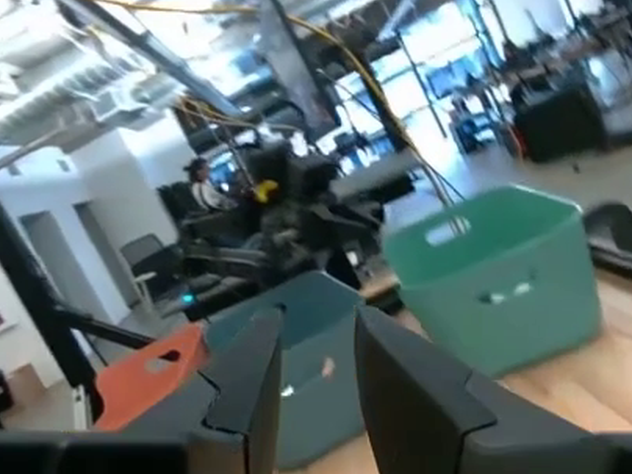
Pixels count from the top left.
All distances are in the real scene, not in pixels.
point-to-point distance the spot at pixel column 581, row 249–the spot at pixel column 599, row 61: 4983 mm
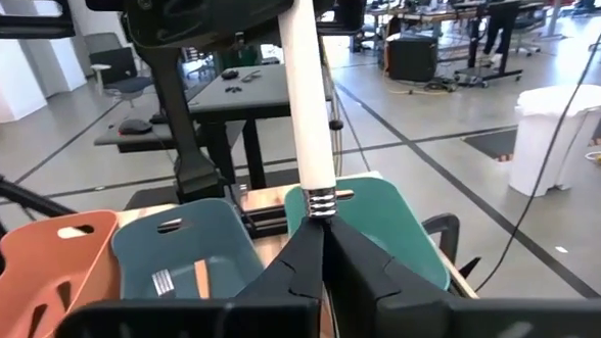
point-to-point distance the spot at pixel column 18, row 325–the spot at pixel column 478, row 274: 1698 mm
